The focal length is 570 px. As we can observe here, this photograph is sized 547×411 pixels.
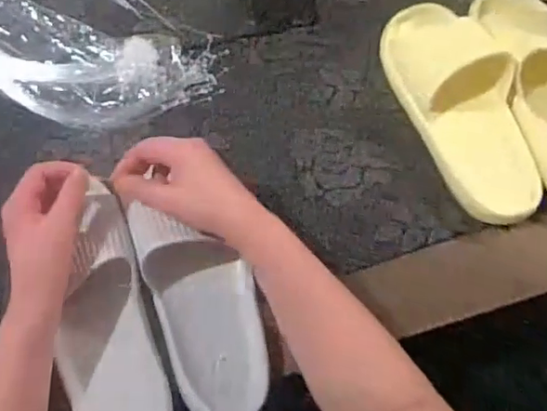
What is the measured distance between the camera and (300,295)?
0.505 metres

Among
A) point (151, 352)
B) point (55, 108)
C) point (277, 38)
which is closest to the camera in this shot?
point (151, 352)

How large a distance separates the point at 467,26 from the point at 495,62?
8.1 cm

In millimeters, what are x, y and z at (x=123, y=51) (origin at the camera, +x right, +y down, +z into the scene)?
(-173, -175, 619)

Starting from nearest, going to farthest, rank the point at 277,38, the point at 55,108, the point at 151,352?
the point at 151,352 < the point at 55,108 < the point at 277,38

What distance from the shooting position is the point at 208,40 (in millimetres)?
661

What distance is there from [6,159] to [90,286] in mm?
210

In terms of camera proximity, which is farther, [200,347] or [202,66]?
[202,66]

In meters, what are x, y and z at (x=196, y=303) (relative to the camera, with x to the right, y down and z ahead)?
(-0.076, 0.090, 0.542)

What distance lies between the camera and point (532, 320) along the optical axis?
765mm

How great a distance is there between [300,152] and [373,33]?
17.7 cm

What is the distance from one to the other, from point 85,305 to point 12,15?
1.217ft

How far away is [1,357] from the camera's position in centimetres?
44.8

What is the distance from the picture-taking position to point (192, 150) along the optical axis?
1.660 ft

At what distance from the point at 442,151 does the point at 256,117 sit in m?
0.194

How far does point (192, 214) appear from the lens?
1.661 ft

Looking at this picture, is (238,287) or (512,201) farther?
(512,201)

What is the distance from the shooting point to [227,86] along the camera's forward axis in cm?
64.8

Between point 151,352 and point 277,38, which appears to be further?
point 277,38

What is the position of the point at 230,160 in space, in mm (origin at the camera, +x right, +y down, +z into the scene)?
(-50, -50, 622)

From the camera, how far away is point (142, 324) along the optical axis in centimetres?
53.2

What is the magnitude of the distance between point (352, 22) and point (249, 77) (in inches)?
5.71

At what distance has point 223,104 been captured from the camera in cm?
64.3
